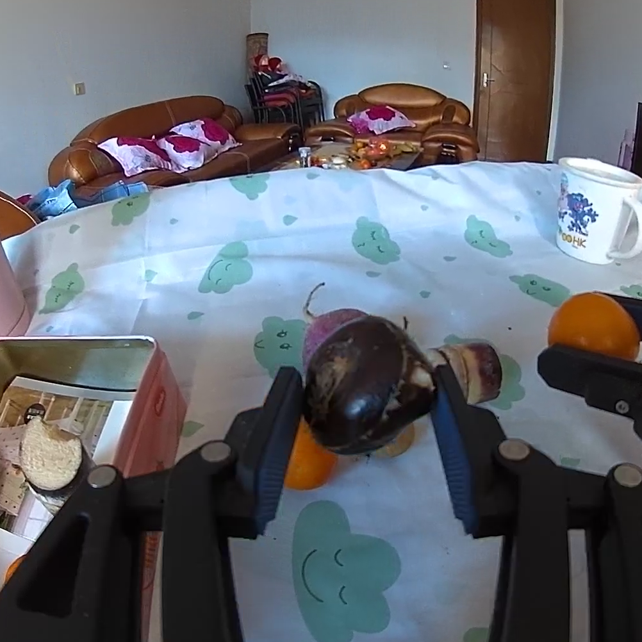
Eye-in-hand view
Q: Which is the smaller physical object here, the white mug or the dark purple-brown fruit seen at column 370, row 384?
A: The dark purple-brown fruit.
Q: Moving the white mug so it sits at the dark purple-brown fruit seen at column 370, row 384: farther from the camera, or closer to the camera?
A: Closer.
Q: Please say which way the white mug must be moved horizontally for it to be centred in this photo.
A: Left.
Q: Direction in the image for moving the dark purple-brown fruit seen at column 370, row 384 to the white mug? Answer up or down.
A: Up.
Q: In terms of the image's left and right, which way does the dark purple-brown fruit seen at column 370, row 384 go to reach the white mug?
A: Right.
